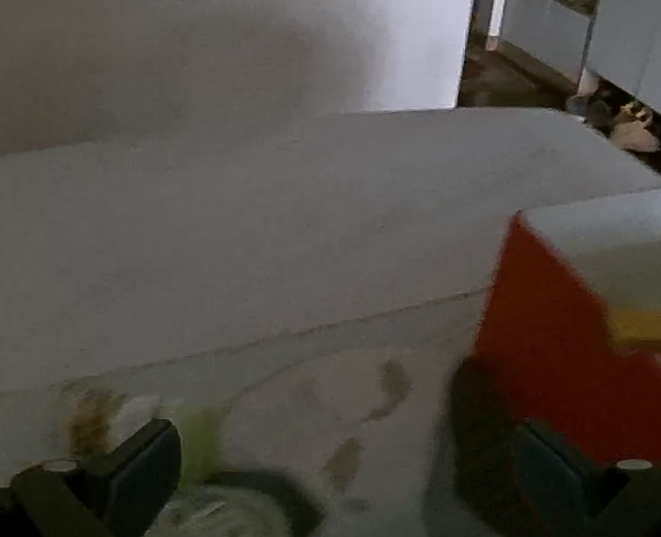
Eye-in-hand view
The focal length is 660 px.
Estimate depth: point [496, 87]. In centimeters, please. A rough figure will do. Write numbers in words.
Two hundred seventy-nine centimetres.

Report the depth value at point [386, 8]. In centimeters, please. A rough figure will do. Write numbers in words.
One hundred twenty-nine centimetres.

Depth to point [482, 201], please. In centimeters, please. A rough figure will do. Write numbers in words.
Fifty-six centimetres.

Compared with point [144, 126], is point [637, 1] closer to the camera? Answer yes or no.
No.

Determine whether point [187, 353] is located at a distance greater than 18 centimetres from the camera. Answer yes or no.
Yes.

